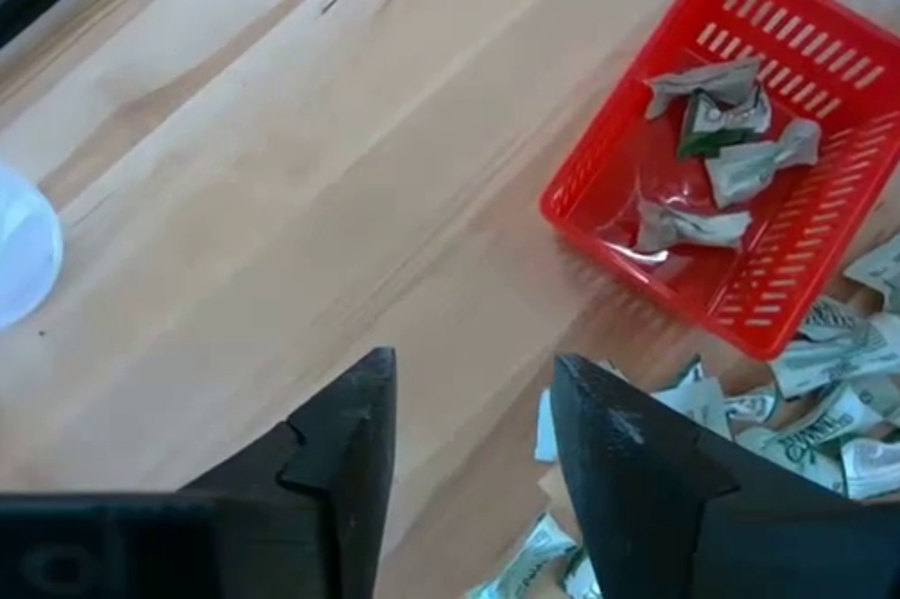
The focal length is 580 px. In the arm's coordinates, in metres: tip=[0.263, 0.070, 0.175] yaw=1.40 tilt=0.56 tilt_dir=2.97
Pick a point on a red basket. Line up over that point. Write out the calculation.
Red basket: at (848, 78)
Spot straight below the gripper: (450, 399)
Offset right in the picture ~ 0.188 m
Offset up in the picture ~ 0.147 m
Picture right, in the arm's axes = (cos(yaw), sin(yaw)) = (cos(1.40), sin(1.40)) = (0.170, 0.985)
Picture up, in the arm's axes = (-sin(yaw), cos(yaw)) = (-0.985, 0.170)
Move = offset right * picture right + offset up * picture up = 0.188 * (0.170, 0.985) + 0.147 * (-0.985, 0.170) = (-0.113, 0.210) m
New position = tip + move = (0.263, 0.070) + (-0.113, 0.210) = (0.150, 0.280) m
Length of the move = sqrt((-0.113)**2 + 0.210**2) = 0.238 m
Lined up before moving (within 0.02 m)? 0.238 >= 0.02, so no
